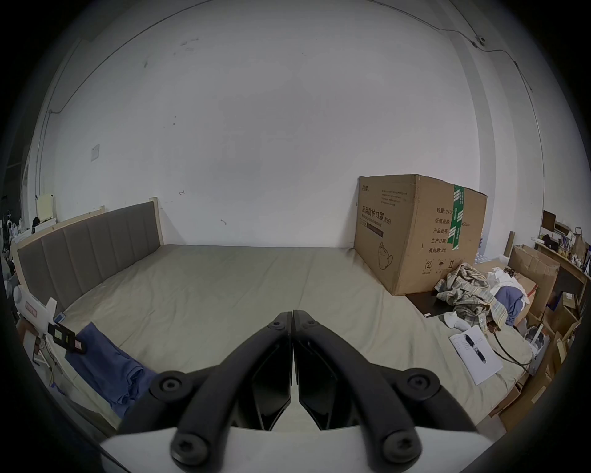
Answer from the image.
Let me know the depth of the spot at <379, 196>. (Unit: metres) Approx. 0.816 m
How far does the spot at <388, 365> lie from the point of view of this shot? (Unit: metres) Approx. 0.336 m
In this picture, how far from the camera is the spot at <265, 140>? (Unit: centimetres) Approx. 101.0 cm
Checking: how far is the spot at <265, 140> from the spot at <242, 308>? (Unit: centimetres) Approx. 98.0 cm
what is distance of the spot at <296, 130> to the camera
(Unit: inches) Approx. 39.2 in
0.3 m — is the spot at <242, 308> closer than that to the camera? No
